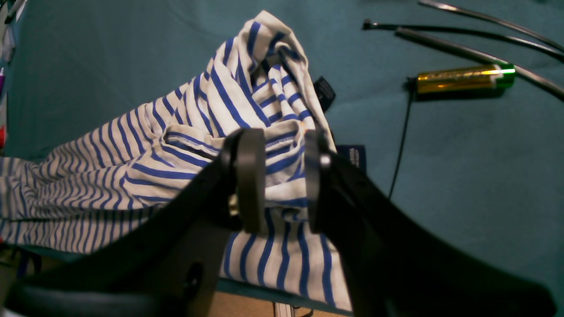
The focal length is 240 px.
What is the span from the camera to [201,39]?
0.253m

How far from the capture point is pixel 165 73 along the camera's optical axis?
0.277m

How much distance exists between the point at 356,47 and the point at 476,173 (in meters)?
0.120

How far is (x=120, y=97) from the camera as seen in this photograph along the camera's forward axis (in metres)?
0.314

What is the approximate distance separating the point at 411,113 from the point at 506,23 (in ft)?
0.247

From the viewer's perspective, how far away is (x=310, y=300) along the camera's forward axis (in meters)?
0.192

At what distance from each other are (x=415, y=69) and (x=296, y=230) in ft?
0.476

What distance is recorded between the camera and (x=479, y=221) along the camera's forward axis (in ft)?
0.497

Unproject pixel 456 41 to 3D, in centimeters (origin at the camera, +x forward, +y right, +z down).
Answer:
(15.9, 11.5, -7.8)

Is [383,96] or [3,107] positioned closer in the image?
[383,96]

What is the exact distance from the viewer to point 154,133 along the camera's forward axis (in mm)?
265

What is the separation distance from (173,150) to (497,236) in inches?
10.03

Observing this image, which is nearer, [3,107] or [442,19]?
[442,19]

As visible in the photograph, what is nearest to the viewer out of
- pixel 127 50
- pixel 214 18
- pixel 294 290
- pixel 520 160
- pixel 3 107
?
pixel 520 160

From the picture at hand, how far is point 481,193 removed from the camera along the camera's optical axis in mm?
152

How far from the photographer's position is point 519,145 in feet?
0.474

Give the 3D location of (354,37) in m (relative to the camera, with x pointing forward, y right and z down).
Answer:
(0.186, 0.055, -0.094)

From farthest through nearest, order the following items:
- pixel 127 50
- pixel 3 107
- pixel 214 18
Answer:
pixel 3 107 → pixel 127 50 → pixel 214 18

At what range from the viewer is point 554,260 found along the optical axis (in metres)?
0.136

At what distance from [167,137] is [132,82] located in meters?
0.124

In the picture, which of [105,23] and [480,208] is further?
[105,23]

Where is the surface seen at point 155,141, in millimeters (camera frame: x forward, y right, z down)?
(250, -132, -18)

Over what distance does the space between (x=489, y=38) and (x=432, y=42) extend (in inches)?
1.25
